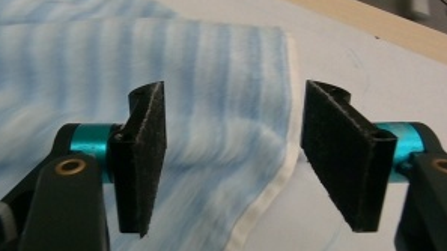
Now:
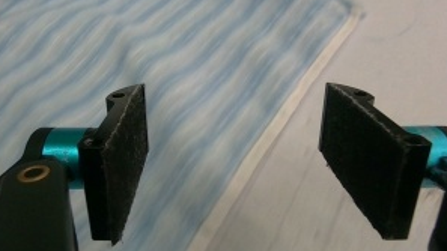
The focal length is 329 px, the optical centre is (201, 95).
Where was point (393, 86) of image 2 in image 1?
out of view
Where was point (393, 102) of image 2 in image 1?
out of view
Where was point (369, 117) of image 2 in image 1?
on the gripper
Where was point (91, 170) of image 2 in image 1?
on the gripper
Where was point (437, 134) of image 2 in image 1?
on the gripper
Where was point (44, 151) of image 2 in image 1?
on the gripper
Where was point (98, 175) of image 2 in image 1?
on the gripper
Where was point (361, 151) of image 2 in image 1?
on the gripper
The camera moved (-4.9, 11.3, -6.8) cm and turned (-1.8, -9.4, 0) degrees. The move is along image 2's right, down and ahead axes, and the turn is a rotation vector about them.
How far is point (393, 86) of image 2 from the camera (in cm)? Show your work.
Match in image 1: out of view, so can't triangulate
Estimated depth ≈ 19.0 cm
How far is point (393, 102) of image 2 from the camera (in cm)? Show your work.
Match in image 1: out of view, so can't triangulate
Estimated depth ≈ 18.3 cm
